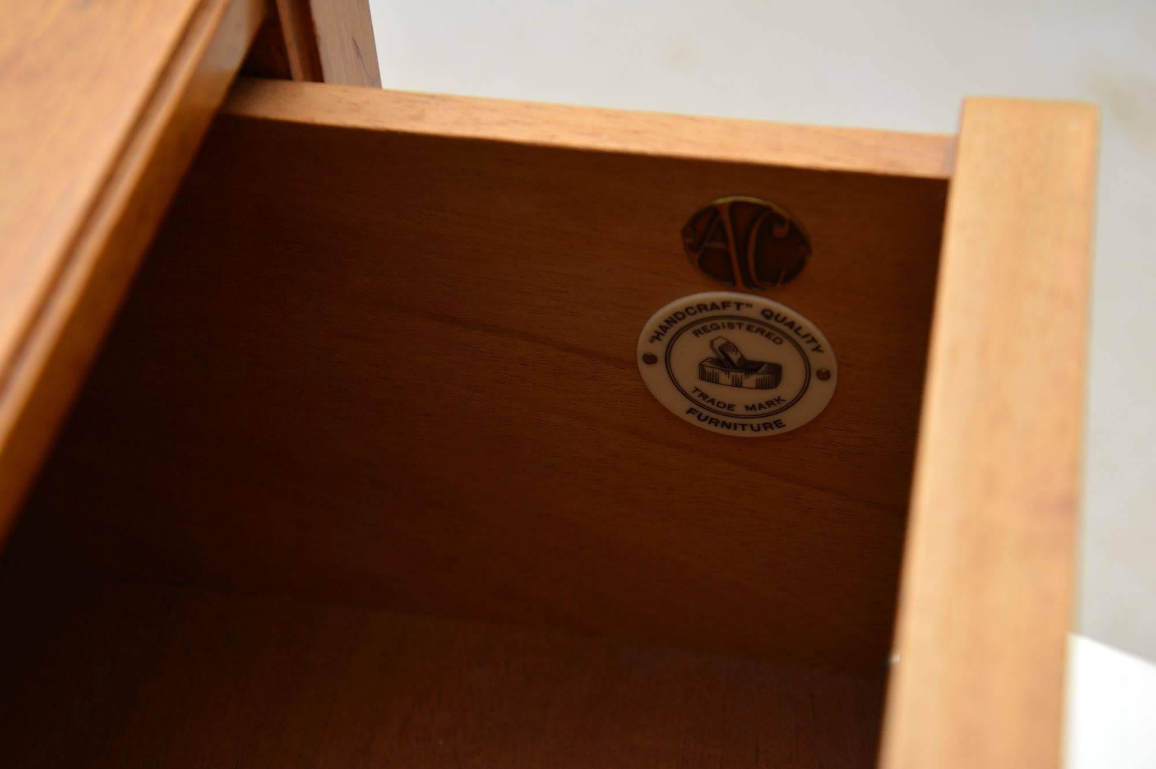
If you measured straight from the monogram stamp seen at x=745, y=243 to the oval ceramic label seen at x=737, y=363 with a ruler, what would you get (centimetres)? 3
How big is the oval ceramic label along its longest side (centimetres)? 4
